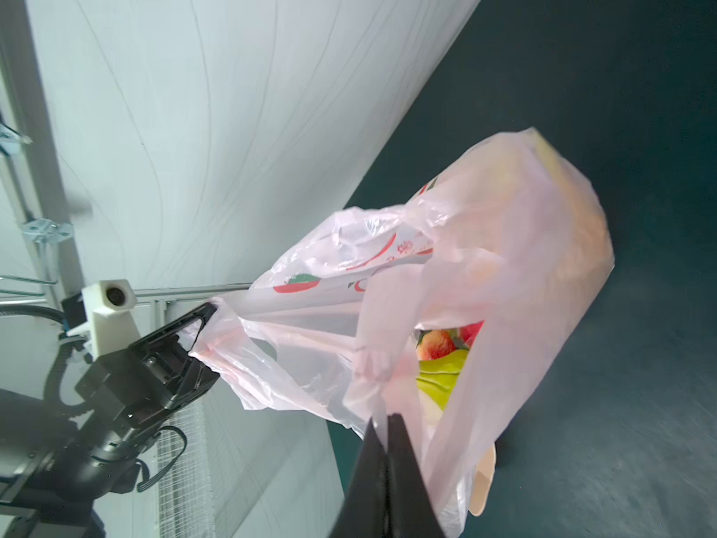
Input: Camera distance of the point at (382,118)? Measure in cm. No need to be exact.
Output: About 65 centimeters.
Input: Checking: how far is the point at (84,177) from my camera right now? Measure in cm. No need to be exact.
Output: About 54 centimeters.
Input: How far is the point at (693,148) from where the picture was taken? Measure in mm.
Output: About 283 millimeters.
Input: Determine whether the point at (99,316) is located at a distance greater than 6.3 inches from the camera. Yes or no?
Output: Yes.
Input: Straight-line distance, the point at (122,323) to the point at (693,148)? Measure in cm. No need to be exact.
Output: About 59 centimeters.
